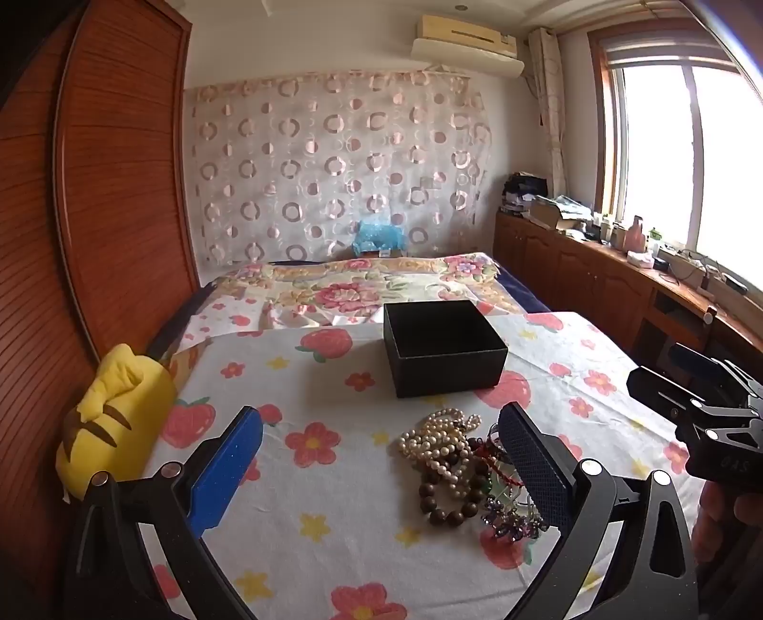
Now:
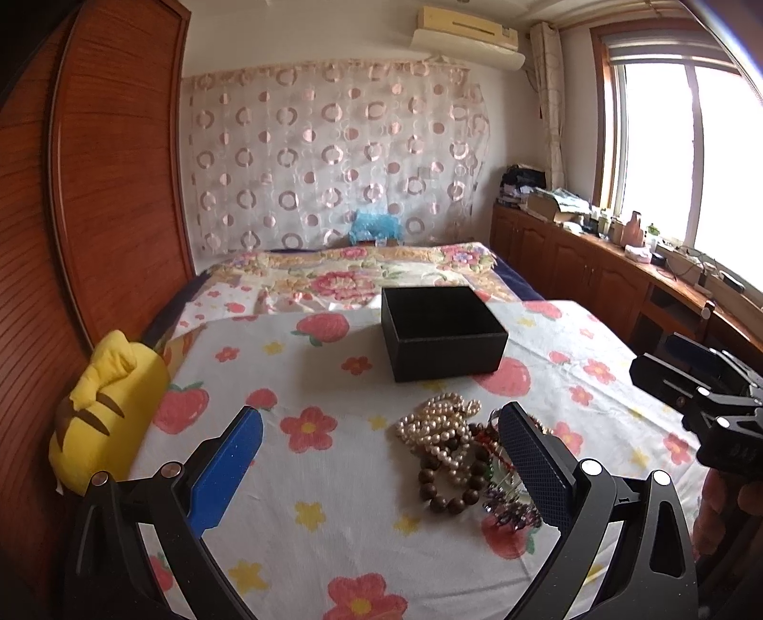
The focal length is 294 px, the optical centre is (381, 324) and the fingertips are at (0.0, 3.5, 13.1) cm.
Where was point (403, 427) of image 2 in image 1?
[404, 442]
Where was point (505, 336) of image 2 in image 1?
[505, 351]
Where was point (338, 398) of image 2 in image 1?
[341, 414]
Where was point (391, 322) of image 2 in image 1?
[393, 339]
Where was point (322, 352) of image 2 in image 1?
[326, 368]
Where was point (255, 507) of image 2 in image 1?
[261, 519]
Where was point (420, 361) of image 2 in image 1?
[422, 376]
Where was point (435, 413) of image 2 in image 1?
[435, 428]
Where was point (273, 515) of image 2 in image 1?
[278, 527]
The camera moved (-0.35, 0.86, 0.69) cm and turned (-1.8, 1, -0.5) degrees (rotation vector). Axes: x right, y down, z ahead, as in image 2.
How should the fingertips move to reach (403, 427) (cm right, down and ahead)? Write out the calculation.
In image 1: (404, 442)
Lens distortion: small
Without the rotation = (404, 442) rotated by (1.8, -1, 0.5) degrees = (398, 431)
Disparity in x = 398 - 403 = -5 px, too small to triangulate
Depth ≈ 26.1 cm
Right of the camera ≈ 2.1 cm
Down from the camera ≈ 9.6 cm
From the fingertips = (right, down, depth) - fingertips = (2.1, 9.6, 26.1) - (0.0, 3.5, 13.1) = (2.1, 6.1, 13.0) cm
Is that point where the fingertips would close? no
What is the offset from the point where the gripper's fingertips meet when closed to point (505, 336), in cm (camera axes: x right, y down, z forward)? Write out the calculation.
In image 1: (505, 351)
Lens distortion: small
Without the rotation = (505, 351) rotated by (1.8, -1, 0.5) degrees = (499, 343)
Disparity in y = 343 - 336 = 7 px, too small to triangulate
Depth ≈ 30.2 cm
Right of the camera ≈ 13.6 cm
Down from the camera ≈ 1.3 cm
From the fingertips = (right, down, depth) - fingertips = (13.6, 1.3, 30.2) - (0.0, 3.5, 13.1) = (13.6, -2.2, 17.1) cm
Is that point where the fingertips would close? no
